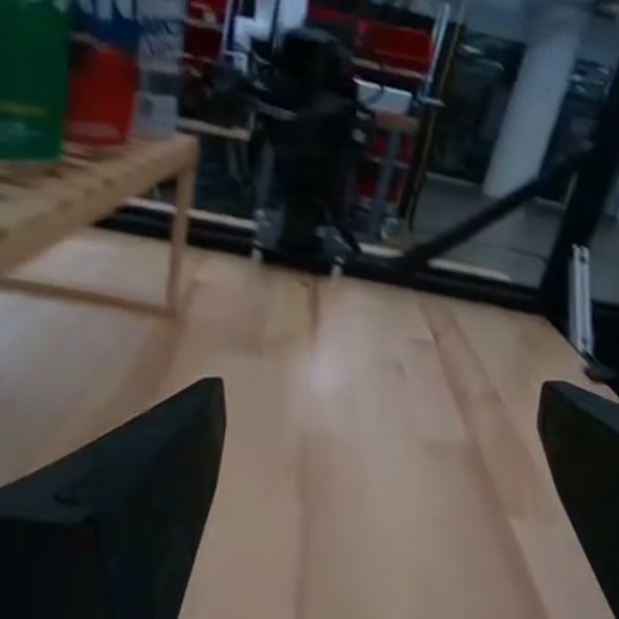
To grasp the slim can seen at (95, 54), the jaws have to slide left.
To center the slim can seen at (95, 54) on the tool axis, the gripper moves 0.15 meters to the left and 0.09 meters up.
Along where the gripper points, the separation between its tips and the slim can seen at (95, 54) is 0.23 meters.
